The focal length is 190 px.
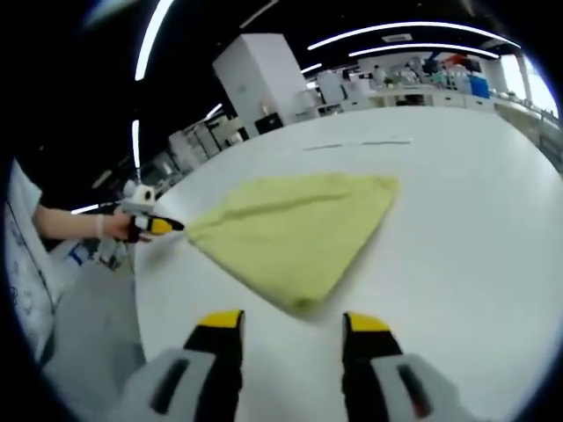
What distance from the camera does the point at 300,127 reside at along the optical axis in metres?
0.868

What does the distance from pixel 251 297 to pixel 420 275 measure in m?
0.151

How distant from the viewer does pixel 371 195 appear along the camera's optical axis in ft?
0.688

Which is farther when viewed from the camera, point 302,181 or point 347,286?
point 302,181

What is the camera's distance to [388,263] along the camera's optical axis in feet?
0.464

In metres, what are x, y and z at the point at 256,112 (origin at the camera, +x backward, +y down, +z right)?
(-2.642, -1.864, -0.565)

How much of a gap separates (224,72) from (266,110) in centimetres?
123.8

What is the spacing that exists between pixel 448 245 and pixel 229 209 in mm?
327

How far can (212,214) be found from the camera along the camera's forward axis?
0.356 metres

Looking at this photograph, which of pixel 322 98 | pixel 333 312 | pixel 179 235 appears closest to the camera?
pixel 333 312

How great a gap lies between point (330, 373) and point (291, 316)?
57mm

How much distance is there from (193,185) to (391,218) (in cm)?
91.8

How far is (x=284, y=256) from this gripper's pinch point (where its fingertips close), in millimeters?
62

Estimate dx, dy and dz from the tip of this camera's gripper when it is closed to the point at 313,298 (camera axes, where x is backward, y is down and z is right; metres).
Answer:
(-0.006, 0.002, 0.007)

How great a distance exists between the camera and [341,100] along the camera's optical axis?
74.18 inches

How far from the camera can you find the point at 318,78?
1.815 metres

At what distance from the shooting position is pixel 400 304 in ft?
0.361

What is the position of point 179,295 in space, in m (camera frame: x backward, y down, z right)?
(-0.211, 0.100, -0.156)

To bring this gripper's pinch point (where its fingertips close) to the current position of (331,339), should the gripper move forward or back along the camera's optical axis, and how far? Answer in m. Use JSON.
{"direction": "back", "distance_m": 0.020}

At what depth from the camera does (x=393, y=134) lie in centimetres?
36.5

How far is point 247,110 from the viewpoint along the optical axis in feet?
8.832

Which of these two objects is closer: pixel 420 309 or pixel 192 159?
pixel 420 309

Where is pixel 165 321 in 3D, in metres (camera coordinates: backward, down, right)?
(-0.182, 0.131, -0.168)

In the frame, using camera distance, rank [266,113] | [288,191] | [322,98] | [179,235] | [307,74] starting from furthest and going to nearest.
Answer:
[307,74], [266,113], [322,98], [179,235], [288,191]

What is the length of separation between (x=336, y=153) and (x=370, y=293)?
1.111 ft

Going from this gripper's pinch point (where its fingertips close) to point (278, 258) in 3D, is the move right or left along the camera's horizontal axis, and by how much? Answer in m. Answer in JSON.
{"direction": "left", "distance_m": 0.023}

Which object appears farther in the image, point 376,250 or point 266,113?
point 266,113
